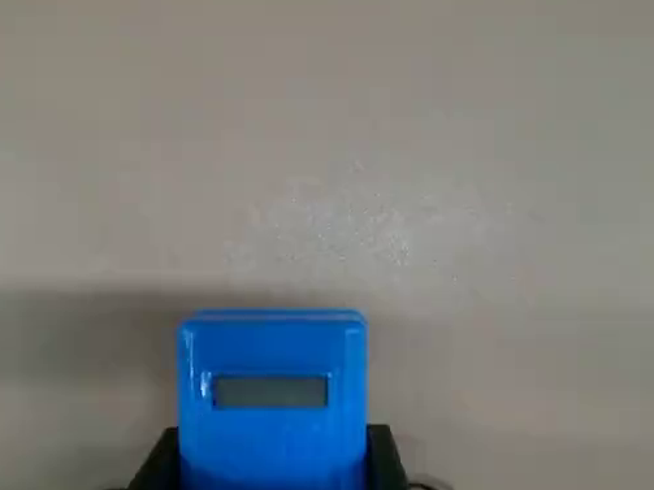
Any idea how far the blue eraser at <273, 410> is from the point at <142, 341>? About 60 mm.
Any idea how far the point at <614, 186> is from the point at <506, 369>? About 78 mm.
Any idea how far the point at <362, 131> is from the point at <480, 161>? About 44 mm.
